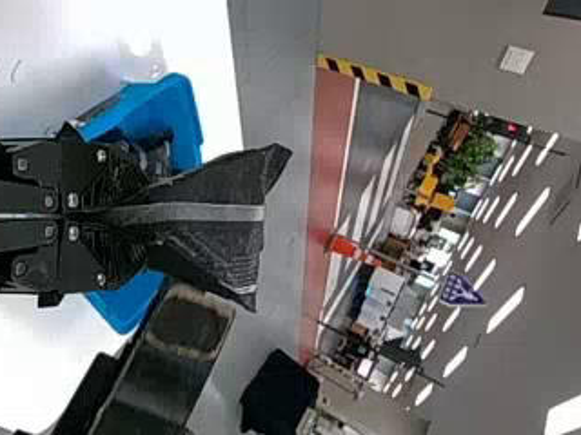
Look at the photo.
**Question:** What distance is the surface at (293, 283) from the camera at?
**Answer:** 465 cm.

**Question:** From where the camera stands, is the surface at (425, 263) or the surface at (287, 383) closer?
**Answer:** The surface at (287, 383).

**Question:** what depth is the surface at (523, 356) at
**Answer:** 458 cm.

